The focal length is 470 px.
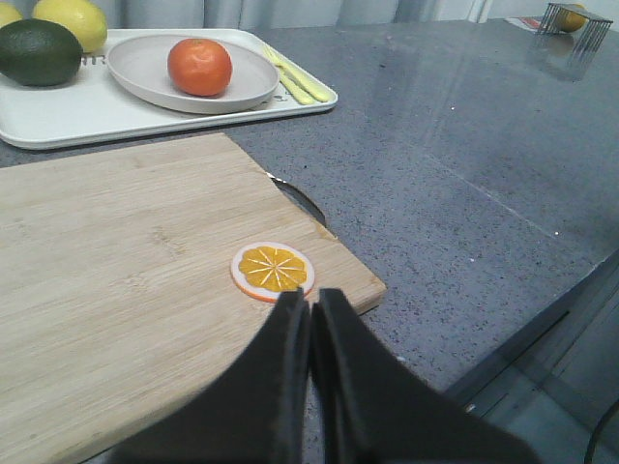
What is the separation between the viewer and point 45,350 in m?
0.26

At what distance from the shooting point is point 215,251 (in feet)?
1.11

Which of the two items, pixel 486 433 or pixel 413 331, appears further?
pixel 413 331

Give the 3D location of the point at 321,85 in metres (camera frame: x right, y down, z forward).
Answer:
(0.015, -0.166, 0.629)

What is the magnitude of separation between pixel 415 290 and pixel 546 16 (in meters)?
1.21

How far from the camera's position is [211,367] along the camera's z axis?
0.27 m

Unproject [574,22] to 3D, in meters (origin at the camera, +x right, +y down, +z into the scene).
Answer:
(0.718, -0.509, 1.296)

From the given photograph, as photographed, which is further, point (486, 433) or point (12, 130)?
point (12, 130)

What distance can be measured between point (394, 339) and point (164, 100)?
0.34 meters

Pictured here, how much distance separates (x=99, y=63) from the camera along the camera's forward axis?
1.895ft

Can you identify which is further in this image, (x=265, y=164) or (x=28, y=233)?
(x=265, y=164)

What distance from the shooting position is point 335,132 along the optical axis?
556 millimetres

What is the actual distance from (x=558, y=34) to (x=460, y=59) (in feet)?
1.85

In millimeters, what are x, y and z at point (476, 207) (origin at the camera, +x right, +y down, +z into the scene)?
(168, -3, 480)

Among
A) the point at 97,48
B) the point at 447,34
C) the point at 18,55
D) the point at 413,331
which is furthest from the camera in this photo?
the point at 447,34

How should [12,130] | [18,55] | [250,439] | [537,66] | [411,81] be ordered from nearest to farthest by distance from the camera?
[250,439] → [12,130] → [18,55] → [411,81] → [537,66]

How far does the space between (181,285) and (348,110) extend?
379mm

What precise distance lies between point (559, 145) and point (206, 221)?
0.52m

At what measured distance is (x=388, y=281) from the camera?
367 mm

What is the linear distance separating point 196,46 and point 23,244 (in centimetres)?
29.5

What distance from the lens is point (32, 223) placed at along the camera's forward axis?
326 mm

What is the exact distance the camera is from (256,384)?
0.249 feet

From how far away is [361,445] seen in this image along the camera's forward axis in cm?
6.0
